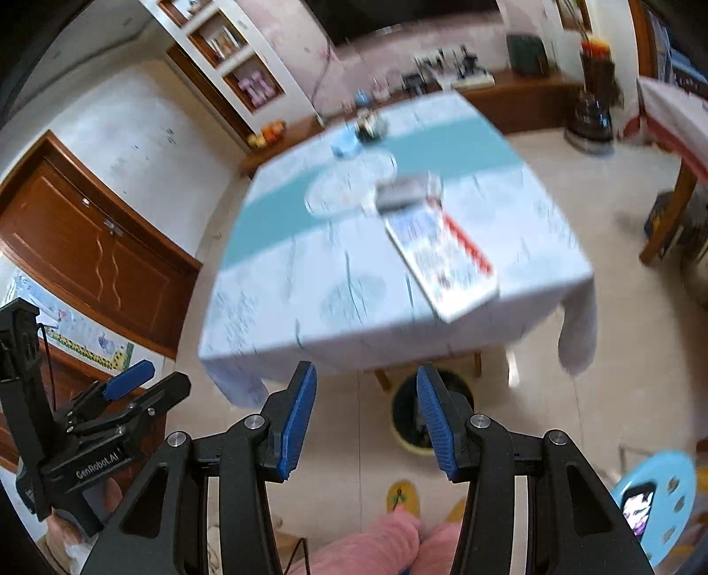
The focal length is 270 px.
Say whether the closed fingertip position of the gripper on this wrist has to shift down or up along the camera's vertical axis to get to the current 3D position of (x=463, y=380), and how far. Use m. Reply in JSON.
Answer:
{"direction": "down", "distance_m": 0.166}

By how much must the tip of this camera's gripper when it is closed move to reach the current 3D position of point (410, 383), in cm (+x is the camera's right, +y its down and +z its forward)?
(14.0, 20.7, 64.9)

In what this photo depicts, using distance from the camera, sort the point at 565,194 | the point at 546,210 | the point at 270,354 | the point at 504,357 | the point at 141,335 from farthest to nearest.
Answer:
the point at 141,335, the point at 565,194, the point at 504,357, the point at 270,354, the point at 546,210

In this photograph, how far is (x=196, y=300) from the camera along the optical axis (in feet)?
6.529

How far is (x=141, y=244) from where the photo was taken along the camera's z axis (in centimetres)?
188.9

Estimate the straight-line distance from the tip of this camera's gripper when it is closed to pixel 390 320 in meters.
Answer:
0.209

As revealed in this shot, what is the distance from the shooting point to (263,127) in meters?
1.683

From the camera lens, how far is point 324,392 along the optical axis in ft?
3.620

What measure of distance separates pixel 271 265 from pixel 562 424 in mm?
979

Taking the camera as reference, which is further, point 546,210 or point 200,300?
point 200,300

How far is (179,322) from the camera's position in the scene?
215.4 centimetres

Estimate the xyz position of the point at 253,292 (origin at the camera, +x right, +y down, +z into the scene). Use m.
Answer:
(-0.203, -0.017, 0.476)

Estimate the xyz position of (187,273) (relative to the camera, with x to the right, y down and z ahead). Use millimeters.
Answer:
(-1795, -286, 2362)

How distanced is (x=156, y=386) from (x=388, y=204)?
0.396 metres

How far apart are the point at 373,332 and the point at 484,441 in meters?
0.284

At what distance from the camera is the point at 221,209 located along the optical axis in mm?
2627

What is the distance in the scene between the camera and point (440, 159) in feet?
1.469

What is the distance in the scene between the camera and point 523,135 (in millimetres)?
1371

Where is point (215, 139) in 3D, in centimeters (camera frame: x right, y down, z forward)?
(-193.0, -210.8, 271.4)

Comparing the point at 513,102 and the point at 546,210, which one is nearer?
the point at 546,210

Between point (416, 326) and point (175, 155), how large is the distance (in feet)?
11.007

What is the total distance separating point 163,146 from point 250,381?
311.2 cm

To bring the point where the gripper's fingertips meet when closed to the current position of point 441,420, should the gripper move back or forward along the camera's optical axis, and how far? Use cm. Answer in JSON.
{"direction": "back", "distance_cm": 5.1}

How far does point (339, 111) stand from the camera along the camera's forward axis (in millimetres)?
1870

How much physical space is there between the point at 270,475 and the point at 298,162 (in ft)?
2.468

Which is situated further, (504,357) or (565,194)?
(565,194)

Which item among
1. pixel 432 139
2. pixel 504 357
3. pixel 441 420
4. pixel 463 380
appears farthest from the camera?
pixel 504 357
